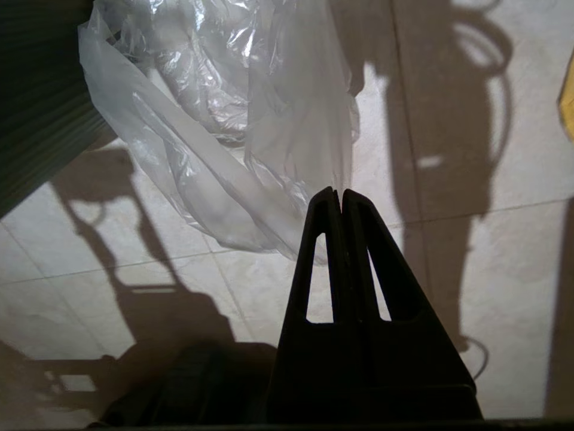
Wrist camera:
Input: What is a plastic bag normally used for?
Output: carrying or holding things
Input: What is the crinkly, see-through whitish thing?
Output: a plastic bag
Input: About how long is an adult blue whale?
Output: about 25 metres
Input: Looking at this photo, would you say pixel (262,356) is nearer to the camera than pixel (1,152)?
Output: No.
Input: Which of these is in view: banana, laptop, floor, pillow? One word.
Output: floor
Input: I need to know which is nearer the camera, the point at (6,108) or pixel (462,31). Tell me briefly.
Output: The point at (6,108) is nearer.
